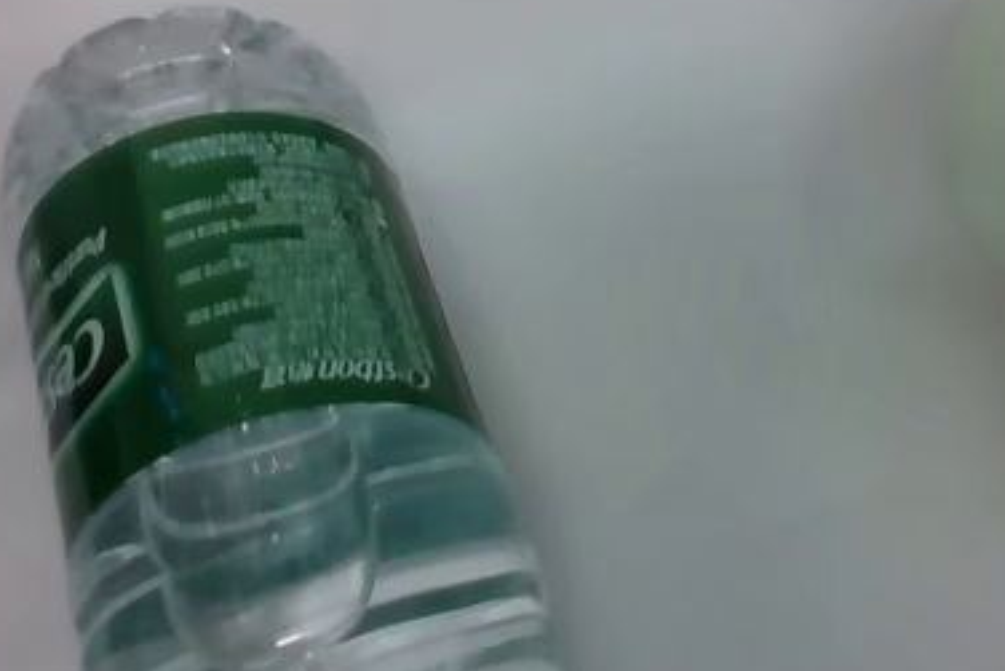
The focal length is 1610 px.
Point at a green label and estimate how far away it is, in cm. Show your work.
Location: (260, 279)
Endpoints: (33, 354), (415, 250)
Span in pixels = √((415 − 33)² + (354 − 250)²) = 396 px
Actual span ≈ 5.5 cm
Distance from the camera = focal length × actual span ÷ span in pixels = 1610 × 5.5 ÷ 396 = 22.4 cm
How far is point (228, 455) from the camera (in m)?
0.200
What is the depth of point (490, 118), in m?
0.304
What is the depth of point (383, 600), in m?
0.194
